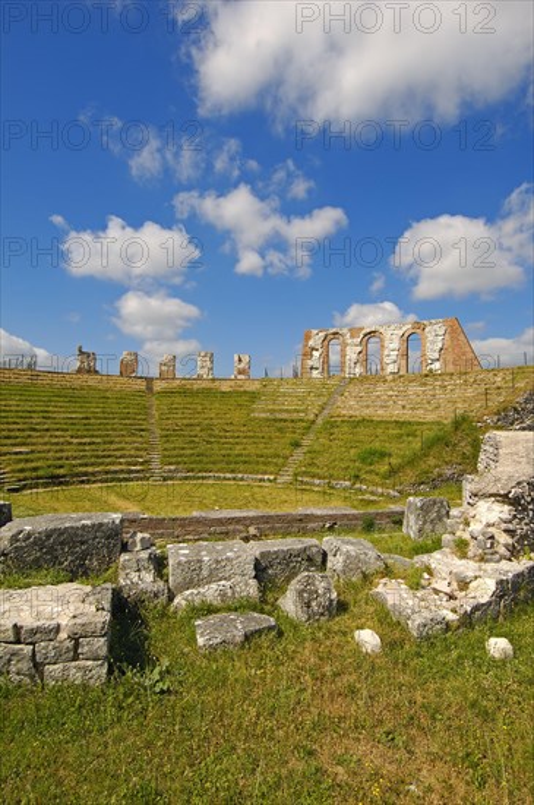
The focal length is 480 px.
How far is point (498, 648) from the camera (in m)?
5.695
